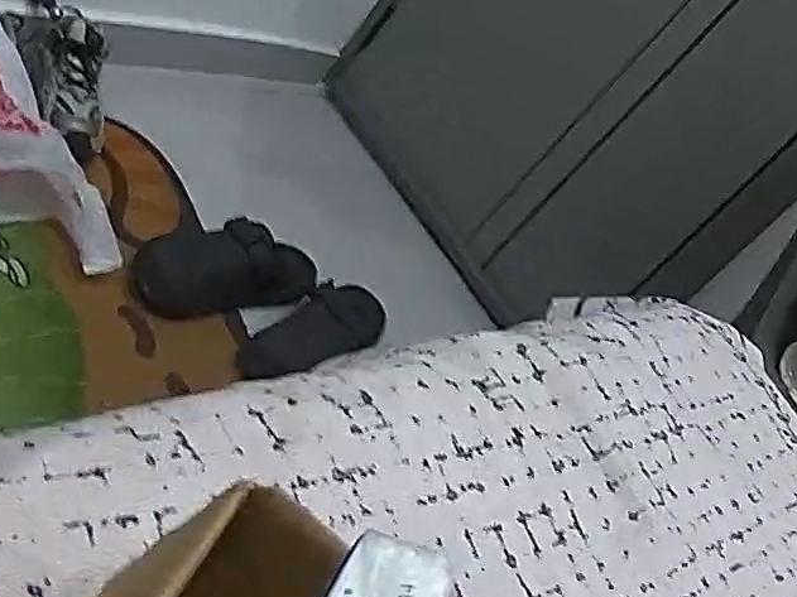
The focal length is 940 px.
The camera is 10 inches above the table.
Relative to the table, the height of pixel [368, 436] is 0 inches.
